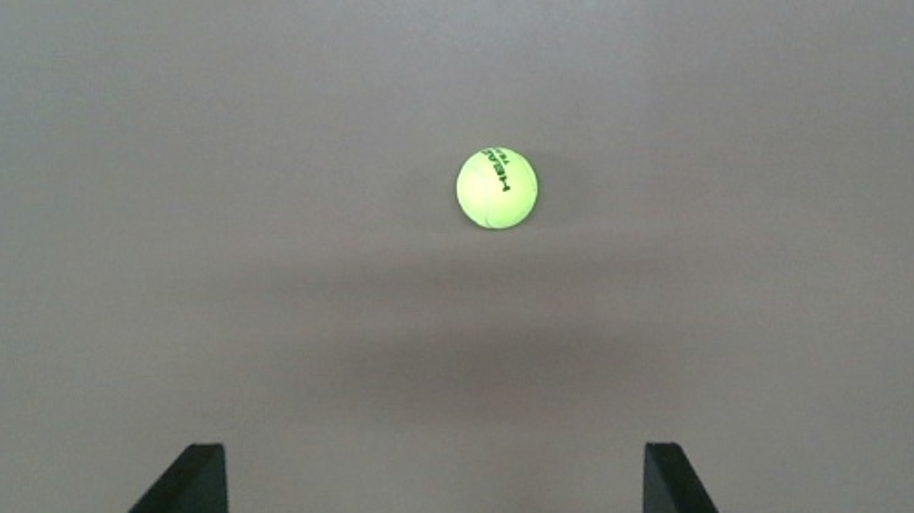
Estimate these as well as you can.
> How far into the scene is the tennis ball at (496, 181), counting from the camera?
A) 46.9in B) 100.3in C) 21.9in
C
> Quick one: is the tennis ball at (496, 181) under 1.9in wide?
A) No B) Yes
A
